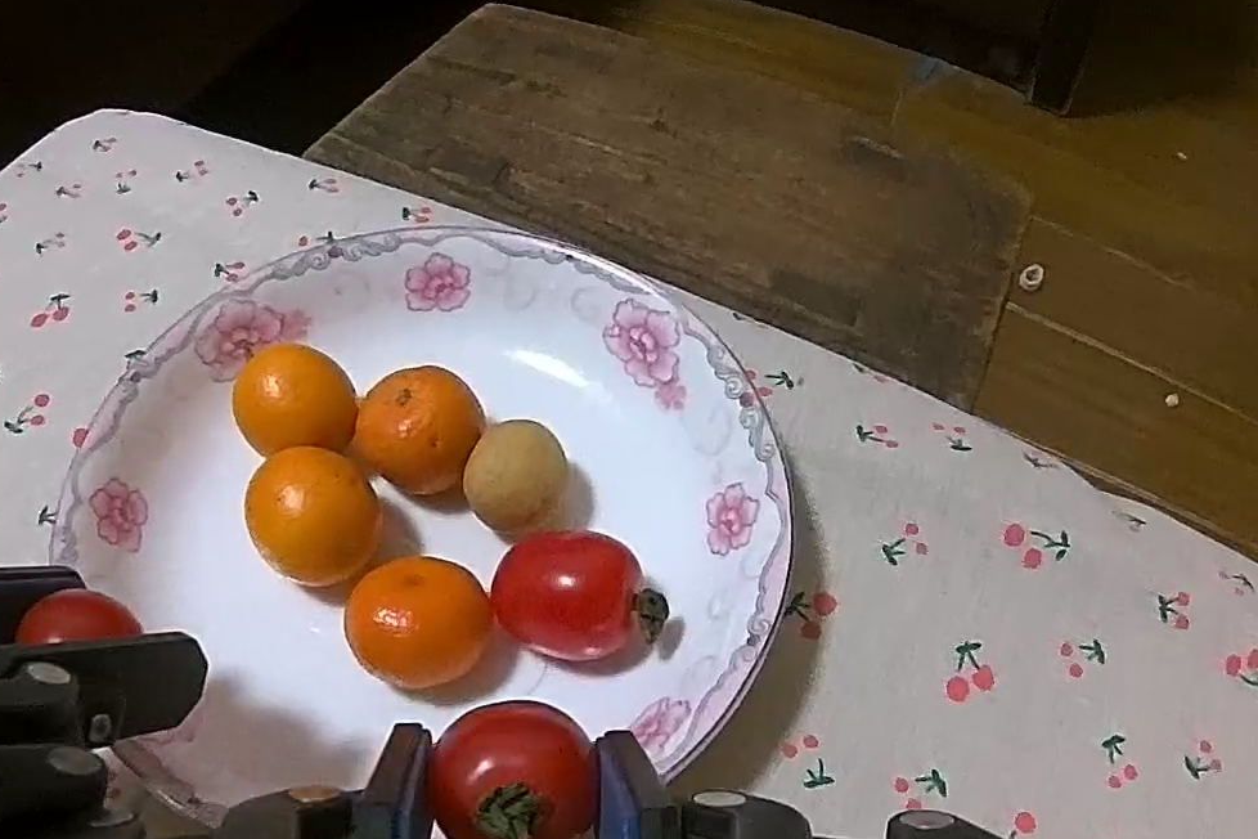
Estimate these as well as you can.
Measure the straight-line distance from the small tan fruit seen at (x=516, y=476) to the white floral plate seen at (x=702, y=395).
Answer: About 5.6 centimeters.
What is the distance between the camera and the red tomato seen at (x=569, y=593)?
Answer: About 21.8 centimeters.
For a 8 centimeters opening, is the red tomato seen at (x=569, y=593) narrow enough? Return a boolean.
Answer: True
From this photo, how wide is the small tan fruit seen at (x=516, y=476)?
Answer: About 2.6 centimeters.
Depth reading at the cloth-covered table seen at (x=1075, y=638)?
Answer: About 22.9 centimeters.
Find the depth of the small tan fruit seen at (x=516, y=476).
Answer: About 23.8 centimeters.
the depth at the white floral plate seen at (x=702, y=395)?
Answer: About 25.0 centimeters.
